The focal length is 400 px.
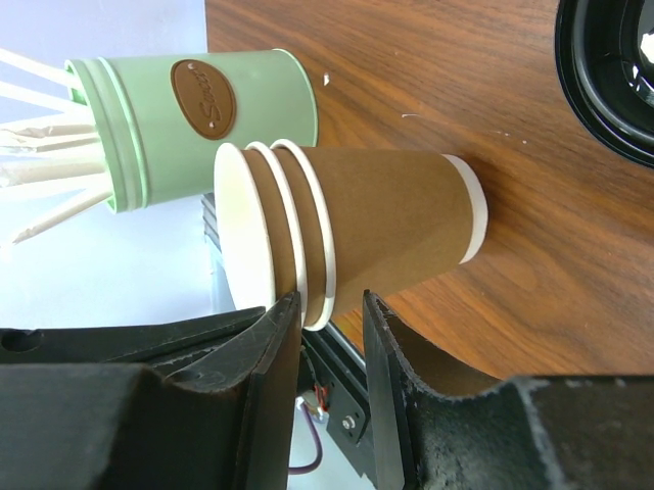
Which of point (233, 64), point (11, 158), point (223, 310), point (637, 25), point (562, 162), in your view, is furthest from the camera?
point (223, 310)

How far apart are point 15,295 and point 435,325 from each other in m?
0.530

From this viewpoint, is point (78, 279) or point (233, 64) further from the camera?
point (78, 279)

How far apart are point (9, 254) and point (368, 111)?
18.57 inches

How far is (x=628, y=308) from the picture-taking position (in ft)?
0.577

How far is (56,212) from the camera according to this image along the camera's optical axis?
0.770 ft

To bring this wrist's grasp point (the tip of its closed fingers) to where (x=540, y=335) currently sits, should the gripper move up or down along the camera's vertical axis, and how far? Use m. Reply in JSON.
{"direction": "down", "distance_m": 0.028}

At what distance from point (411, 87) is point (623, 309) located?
160 mm

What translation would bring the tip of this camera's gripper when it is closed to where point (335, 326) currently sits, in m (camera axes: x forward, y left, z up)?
(0.250, -0.002, -0.056)

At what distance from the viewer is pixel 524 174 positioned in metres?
0.196

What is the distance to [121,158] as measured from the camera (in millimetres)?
245

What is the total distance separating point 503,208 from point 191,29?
0.423m

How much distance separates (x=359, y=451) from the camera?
1.396ft

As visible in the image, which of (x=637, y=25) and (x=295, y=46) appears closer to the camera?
(x=637, y=25)

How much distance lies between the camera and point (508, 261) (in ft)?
0.717

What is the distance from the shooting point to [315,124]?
1.046ft

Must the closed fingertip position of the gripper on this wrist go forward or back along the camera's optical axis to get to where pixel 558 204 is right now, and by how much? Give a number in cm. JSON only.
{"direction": "forward", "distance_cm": 3.8}

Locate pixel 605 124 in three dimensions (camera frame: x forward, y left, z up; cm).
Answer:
(12.3, -8.4, 3.9)

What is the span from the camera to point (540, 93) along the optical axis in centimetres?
17.9

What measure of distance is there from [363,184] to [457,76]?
0.315ft

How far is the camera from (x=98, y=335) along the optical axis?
0.124m

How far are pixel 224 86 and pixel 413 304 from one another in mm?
204

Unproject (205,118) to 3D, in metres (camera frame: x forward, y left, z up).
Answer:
(0.268, 0.086, 0.089)

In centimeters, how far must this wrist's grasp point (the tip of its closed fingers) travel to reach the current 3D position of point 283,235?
3.0

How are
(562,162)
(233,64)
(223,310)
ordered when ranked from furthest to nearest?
(223,310), (233,64), (562,162)

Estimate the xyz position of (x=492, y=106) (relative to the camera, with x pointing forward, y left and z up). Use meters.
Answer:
(0.199, -0.078, 0.072)

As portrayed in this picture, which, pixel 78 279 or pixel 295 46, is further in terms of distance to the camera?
pixel 78 279
